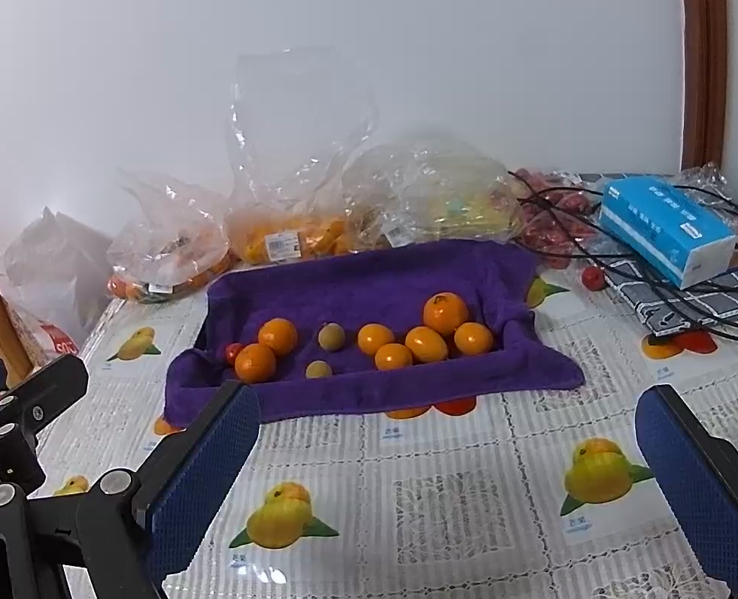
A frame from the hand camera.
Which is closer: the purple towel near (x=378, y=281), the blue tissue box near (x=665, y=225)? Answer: The blue tissue box.
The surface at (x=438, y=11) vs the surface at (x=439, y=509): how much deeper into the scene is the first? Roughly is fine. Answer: 23cm.
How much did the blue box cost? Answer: I can't tell from the photo.
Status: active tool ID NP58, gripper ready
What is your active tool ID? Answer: My active tool ID is NP58.
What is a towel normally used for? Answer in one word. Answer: Drying
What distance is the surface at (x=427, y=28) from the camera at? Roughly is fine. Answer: 56cm.
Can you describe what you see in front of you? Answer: I see a table with a fruit-patterned cloth, and on it a purple towel holding several orange fruits and a couple of small brownish round ones. Behind the towel are clear plastic bags, some with fruit inside, against a pale wall. A blue box and some black cables are on the right, and parts of my gripper show at the edges.
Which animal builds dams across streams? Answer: The beaver.
